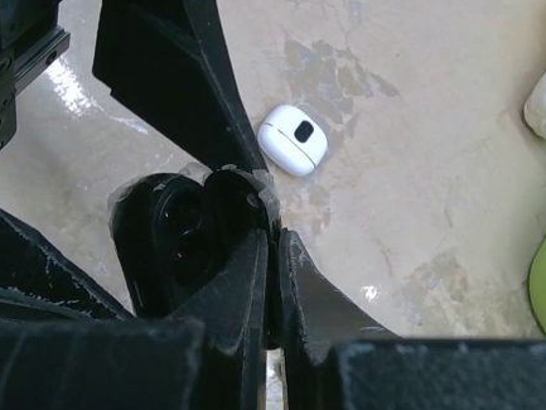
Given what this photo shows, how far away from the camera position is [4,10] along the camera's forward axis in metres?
0.109

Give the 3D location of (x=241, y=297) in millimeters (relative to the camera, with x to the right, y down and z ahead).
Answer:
(-6, 17, 93)

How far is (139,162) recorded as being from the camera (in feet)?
1.145

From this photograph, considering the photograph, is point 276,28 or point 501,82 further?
point 501,82

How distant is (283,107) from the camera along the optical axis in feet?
1.241

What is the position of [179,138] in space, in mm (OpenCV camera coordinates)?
(-34, -25, 181)

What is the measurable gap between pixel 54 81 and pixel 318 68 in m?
0.206

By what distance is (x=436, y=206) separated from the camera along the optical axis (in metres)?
0.450

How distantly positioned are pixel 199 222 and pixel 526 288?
1.434 ft

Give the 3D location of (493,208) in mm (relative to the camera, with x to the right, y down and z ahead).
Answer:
(214, 3, 477)

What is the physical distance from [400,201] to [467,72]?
6.23 inches

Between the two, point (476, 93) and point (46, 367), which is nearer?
point (46, 367)

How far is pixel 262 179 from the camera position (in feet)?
0.477

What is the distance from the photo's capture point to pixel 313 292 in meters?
0.095

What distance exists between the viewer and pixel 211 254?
15.3 cm

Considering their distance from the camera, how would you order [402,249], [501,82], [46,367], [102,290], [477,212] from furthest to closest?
[501,82]
[477,212]
[402,249]
[102,290]
[46,367]

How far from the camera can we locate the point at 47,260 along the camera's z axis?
111 millimetres

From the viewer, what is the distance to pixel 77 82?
33.7cm

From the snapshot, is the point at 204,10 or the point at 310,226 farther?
the point at 310,226

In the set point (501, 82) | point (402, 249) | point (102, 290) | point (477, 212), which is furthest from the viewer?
point (501, 82)

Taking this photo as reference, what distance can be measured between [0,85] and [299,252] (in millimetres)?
92

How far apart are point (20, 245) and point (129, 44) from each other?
0.253 feet

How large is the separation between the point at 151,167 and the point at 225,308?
0.919ft
